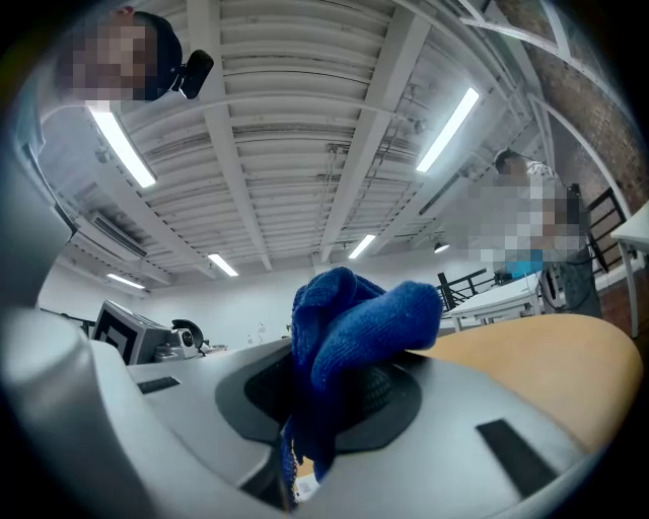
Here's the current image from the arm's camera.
Prompt: Depth to pixel (448, 270), please. I need it in m.
Response: 3.92 m.

Prompt: Range to the cloth at (355, 325)? I need it in m.
Response: 0.07 m.

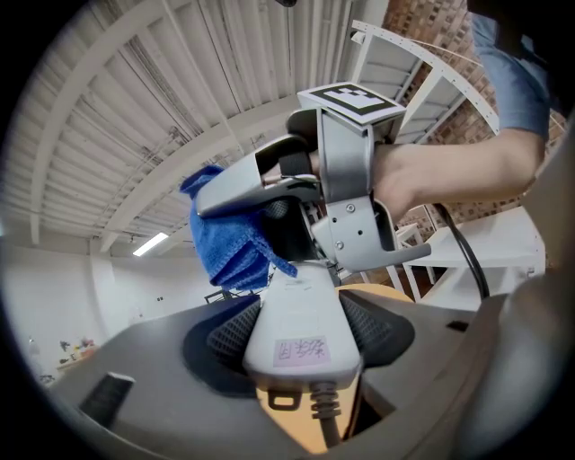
Prompt: Depth to pixel (224, 237), please. I need it in m.
Response: 0.11 m.

Prompt: Range to the white plastic power strip at (301, 309)? I need it in m.
Response: 0.06 m.

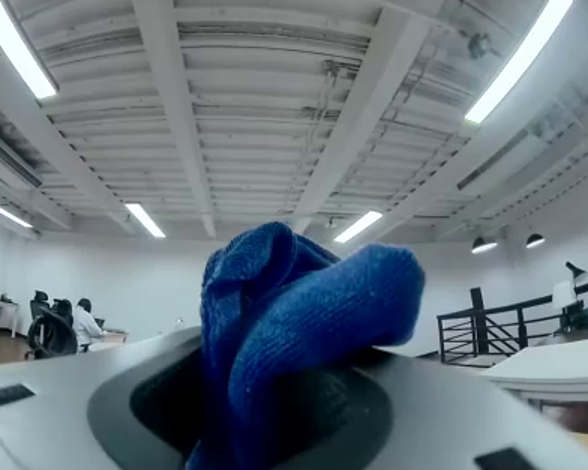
Prompt: Depth to the cloth at (287, 331), please. I need it in m.
Response: 0.07 m.

Prompt: Range to pixel (98, 203)? I need it in m.
Response: 2.58 m.

